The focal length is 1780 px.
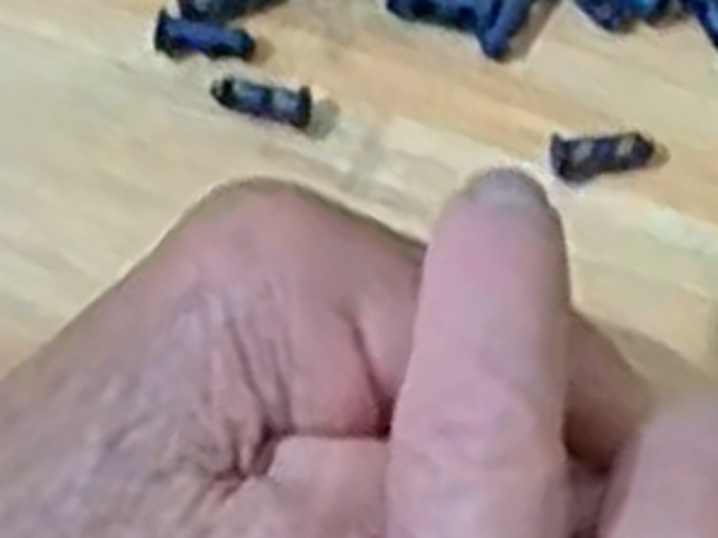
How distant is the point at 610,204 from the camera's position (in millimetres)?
287

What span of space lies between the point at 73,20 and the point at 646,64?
0.097 m

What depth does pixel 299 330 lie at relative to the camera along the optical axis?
8.49 inches

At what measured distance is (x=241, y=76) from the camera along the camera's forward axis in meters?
0.301

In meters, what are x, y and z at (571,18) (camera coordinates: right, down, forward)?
(0.036, -0.042, 0.299)

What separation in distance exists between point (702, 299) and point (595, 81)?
0.137 ft

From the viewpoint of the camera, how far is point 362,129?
11.75 inches

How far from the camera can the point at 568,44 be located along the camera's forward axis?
0.299 meters

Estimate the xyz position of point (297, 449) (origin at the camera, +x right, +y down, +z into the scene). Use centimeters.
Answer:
(-0.7, 2.2, 21.6)

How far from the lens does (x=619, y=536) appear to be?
205 mm

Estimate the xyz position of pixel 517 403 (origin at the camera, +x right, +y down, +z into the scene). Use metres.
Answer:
(0.018, 0.015, 0.201)

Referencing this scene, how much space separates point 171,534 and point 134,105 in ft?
0.366

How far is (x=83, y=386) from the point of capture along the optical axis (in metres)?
0.215

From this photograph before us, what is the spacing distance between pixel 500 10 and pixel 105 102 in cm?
6.8

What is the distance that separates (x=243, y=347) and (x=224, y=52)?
3.93 inches

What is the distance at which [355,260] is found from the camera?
22.0cm

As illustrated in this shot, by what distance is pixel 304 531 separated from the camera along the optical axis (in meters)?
0.207
